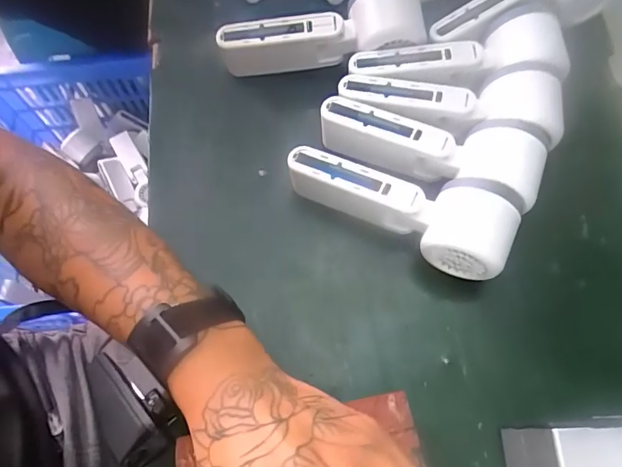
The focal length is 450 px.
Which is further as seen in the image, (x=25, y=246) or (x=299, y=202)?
(x=299, y=202)

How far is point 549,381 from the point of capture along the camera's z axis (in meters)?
0.303

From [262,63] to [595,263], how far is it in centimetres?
30.8

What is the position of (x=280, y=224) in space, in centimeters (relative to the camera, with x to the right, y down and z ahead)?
(-2.4, -0.6, 35.9)

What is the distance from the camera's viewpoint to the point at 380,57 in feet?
1.201

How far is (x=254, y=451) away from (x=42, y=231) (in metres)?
0.196

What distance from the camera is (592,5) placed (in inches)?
15.22

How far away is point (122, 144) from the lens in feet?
2.745

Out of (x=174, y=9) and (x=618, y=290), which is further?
(x=174, y=9)

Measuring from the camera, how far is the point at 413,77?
36.3 cm

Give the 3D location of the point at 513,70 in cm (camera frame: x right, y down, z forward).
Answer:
(14.6, -11.6, 34.1)

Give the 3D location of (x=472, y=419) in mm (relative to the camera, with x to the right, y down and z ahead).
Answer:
(110, 127, 298)

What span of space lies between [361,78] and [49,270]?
25.8cm

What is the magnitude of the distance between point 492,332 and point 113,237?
0.872 feet

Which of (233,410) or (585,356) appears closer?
(233,410)

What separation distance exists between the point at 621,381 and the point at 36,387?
18.71 inches

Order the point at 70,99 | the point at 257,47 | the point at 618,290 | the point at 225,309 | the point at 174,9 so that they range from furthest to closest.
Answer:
the point at 70,99 → the point at 174,9 → the point at 257,47 → the point at 618,290 → the point at 225,309

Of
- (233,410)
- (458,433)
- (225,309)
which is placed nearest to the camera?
(233,410)

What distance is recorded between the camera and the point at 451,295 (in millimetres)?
332

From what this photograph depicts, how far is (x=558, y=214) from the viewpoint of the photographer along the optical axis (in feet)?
1.157

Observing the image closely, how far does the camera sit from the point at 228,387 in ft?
0.755

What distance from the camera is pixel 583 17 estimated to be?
15.33 inches

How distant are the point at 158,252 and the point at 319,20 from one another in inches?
8.72
